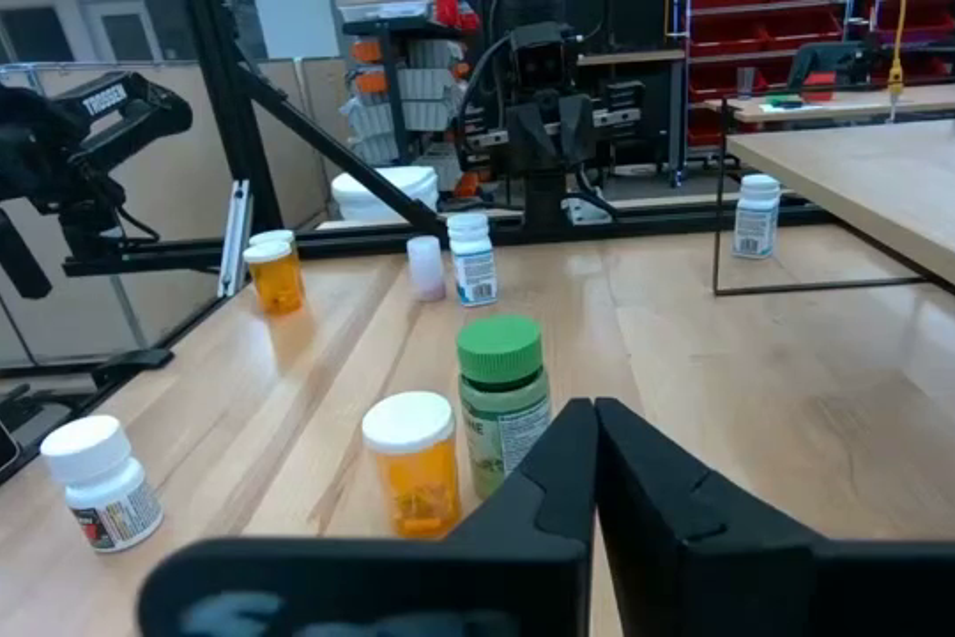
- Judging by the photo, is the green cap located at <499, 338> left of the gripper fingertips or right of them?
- Left
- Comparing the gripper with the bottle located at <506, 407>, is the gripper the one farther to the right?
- Yep
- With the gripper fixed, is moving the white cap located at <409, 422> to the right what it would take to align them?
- Yep
